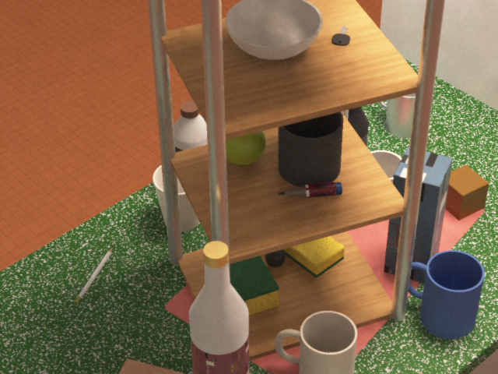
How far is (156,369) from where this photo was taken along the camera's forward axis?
1540 millimetres

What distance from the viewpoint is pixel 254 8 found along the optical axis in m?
1.435

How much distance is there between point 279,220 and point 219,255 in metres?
0.182

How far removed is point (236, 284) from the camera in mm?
1622

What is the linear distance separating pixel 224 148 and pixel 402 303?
1.507ft

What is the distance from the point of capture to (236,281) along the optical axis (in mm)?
1625

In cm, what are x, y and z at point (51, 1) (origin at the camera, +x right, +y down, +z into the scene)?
(-65.4, -61.5, 363.9)

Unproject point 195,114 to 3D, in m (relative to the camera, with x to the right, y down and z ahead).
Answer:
(-0.085, -0.116, 1.754)

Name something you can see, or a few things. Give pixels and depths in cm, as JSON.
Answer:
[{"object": "mug", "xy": [447, 304], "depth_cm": 155.7}, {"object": "bottle", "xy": [219, 319], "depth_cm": 136.4}]

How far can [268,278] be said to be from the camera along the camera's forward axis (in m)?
1.629

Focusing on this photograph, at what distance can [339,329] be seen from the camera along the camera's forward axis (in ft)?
5.034

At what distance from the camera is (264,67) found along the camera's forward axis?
1382mm

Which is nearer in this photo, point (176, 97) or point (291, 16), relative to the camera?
point (291, 16)

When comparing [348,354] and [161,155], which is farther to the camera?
[161,155]

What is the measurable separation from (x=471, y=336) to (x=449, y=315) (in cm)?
6.4

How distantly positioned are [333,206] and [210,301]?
243 mm

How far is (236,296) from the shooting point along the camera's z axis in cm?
137.7

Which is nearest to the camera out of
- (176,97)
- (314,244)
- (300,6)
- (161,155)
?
(300,6)
